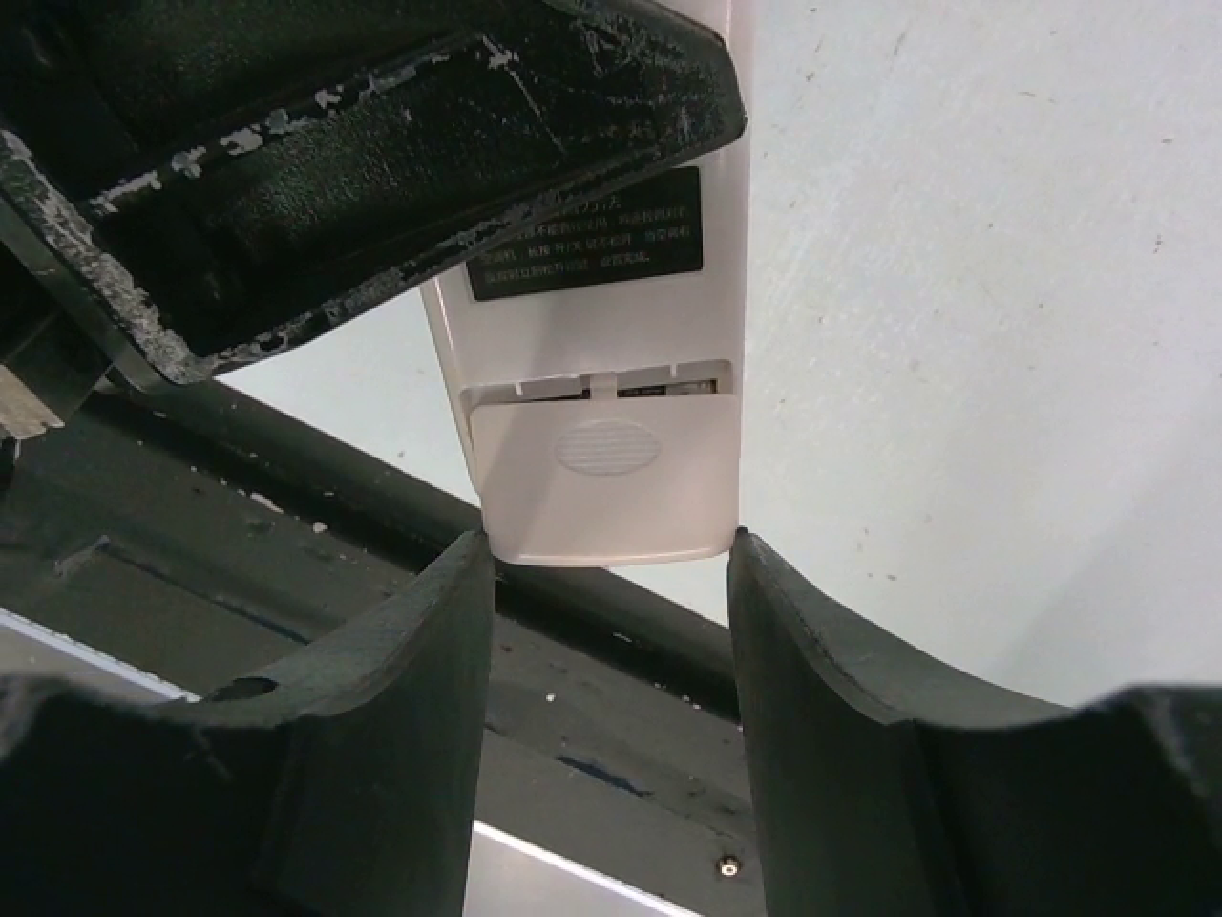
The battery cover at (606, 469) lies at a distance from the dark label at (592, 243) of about 4 cm.
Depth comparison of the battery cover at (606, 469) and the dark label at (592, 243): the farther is the battery cover.
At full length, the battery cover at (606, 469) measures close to 5 cm.
